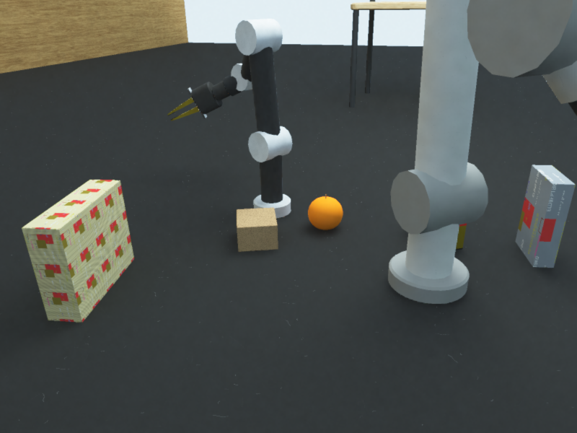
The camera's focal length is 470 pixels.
What's the depth of the box near (80, 249) in this frame? (in centimeters) Roughly is fine. Spell it out.
Answer: Seventy-six centimetres.
Please tell me the depth of the point at (495, 89) as seen from the camera. (in centimeters) Roughly is fine. Spell it out.
Answer: Two hundred sixty-two centimetres.
Does the point at (275, 187) lie farther from the camera than the point at (116, 229)? (yes/no)
Answer: Yes.
If I'm looking through this camera, how far away is the point at (430, 260)? (in centimeters) Roughly is fine. Spell it out.
Answer: Eighty centimetres.
Which is closer to the camera if you compare the point at (466, 237) and the point at (32, 229)?
Answer: The point at (32, 229).
